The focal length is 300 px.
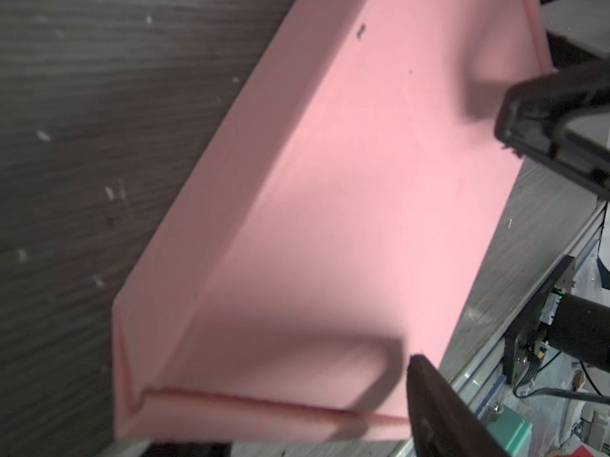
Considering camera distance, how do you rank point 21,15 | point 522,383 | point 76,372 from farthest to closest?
point 522,383 > point 76,372 > point 21,15

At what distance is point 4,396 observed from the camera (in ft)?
0.24

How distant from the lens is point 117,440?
0.09m

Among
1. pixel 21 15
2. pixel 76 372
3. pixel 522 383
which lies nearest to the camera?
pixel 21 15

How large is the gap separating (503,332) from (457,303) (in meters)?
0.24

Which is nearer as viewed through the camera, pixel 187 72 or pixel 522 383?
pixel 187 72

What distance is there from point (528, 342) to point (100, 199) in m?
0.40

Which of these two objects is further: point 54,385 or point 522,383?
point 522,383

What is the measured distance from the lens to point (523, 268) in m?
0.29

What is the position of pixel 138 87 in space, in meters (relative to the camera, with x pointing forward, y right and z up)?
(0.074, -0.042, 0.034)

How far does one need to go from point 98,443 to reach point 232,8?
0.398ft

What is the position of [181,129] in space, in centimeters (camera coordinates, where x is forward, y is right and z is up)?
(8.2, -3.4, 2.6)

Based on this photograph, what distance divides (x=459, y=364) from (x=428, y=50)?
9.69 inches

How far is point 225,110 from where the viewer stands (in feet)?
0.29

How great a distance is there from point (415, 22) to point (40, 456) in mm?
136

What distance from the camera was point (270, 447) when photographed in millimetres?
132

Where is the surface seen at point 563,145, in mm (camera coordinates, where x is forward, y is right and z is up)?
(73, 68, 20)

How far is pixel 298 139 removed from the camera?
0.195 feet

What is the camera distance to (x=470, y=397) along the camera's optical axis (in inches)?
10.64

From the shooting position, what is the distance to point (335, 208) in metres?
0.06

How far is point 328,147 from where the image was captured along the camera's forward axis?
6.0 centimetres

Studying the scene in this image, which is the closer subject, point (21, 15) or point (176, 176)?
point (21, 15)

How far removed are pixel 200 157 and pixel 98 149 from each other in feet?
0.08
